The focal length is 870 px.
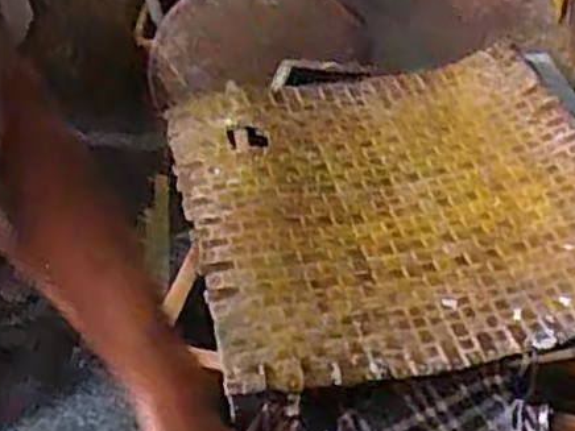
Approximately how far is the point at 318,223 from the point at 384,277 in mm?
102

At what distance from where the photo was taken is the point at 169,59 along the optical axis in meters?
1.894

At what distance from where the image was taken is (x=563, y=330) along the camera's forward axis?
2.862 feet

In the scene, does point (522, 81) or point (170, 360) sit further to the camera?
point (522, 81)

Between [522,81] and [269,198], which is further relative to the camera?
[522,81]

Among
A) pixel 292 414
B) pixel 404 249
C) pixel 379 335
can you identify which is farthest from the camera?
pixel 404 249

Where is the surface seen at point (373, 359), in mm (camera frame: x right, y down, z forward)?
(83, 138, 835)

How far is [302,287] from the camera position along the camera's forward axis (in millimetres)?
901

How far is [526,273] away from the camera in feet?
3.045

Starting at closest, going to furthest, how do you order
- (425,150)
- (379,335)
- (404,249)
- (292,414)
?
(292,414) → (379,335) → (404,249) → (425,150)

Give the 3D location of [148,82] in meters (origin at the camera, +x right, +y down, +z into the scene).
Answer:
(-0.311, -0.298, 1.940)

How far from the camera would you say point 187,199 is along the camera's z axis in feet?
3.277

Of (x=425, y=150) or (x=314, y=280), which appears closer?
(x=314, y=280)

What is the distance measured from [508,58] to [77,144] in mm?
589

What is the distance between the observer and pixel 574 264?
0.922 metres

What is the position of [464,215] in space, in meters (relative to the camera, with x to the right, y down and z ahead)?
(0.205, 0.000, 0.997)

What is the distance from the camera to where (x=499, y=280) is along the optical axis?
926 mm

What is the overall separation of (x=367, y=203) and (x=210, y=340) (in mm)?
269

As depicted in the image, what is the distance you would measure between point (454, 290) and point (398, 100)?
33.8 centimetres

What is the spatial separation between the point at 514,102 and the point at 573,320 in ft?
1.176

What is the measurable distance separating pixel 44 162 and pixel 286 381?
44.3cm

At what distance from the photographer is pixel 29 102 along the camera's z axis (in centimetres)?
109.6

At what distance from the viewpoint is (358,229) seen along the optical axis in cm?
97.5
